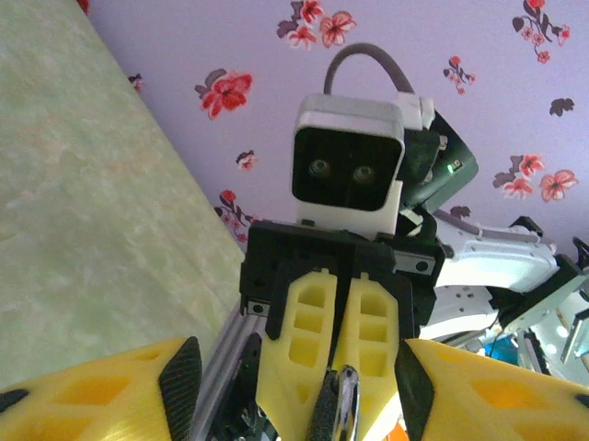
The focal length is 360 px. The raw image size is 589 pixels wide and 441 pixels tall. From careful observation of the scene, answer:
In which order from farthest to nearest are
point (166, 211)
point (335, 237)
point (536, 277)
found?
1. point (166, 211)
2. point (536, 277)
3. point (335, 237)

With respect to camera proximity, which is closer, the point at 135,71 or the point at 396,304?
the point at 396,304

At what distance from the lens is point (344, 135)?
0.435 feet

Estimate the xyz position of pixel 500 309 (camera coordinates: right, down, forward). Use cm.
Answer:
(22.9, 9.9, 39.9)

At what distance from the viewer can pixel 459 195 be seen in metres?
0.714

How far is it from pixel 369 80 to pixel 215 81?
29.9 cm

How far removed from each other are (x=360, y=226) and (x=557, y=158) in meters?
0.692

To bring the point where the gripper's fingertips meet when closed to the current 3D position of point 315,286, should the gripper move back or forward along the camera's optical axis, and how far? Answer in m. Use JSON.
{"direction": "forward", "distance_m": 0.053}

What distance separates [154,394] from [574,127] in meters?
0.837

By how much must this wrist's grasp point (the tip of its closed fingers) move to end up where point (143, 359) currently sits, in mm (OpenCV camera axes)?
(-33, 0, -20)

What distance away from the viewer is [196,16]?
68.7 centimetres

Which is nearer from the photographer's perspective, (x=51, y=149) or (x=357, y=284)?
(x=357, y=284)

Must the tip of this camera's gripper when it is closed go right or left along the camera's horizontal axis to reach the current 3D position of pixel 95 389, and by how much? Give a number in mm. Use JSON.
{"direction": "left", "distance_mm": 40}

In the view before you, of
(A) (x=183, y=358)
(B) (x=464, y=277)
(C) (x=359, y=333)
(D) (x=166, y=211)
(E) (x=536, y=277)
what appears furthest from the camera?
(D) (x=166, y=211)

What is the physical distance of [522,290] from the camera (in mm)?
393

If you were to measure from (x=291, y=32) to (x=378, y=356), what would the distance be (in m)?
0.681

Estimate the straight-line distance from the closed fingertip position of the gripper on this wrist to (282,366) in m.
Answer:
0.037

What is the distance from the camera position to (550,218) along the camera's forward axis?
70.6 centimetres

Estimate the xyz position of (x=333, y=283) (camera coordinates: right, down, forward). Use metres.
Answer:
(0.016, 0.026, 0.149)

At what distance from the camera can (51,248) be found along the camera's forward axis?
330mm

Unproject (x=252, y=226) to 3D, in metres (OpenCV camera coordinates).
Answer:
(-0.020, 0.003, 0.174)

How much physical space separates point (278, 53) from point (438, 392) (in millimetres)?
715

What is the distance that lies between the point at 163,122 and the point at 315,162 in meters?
0.680

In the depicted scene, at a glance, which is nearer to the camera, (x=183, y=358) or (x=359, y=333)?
(x=183, y=358)

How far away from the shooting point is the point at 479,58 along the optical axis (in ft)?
2.158

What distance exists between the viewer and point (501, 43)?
2.130ft

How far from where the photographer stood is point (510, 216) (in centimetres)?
71.3
